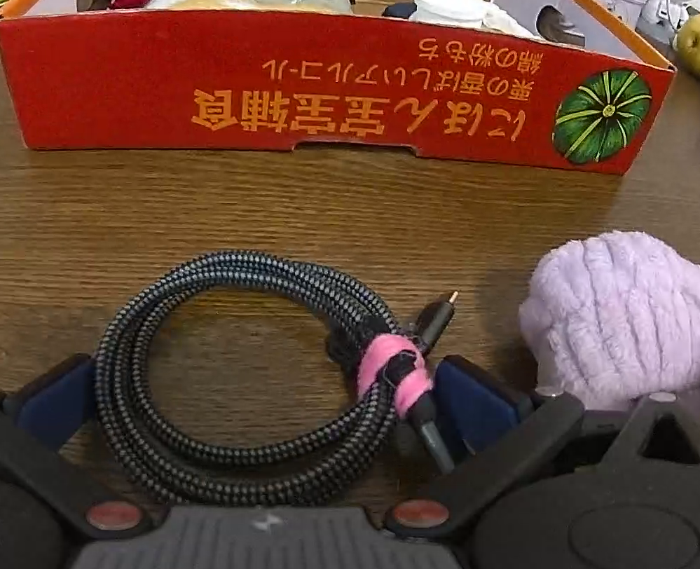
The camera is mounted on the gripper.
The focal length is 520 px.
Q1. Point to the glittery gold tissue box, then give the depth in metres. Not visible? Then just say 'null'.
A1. null

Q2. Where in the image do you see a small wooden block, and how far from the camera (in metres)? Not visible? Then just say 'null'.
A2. null

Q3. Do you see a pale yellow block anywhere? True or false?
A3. False.

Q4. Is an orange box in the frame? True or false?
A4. True.

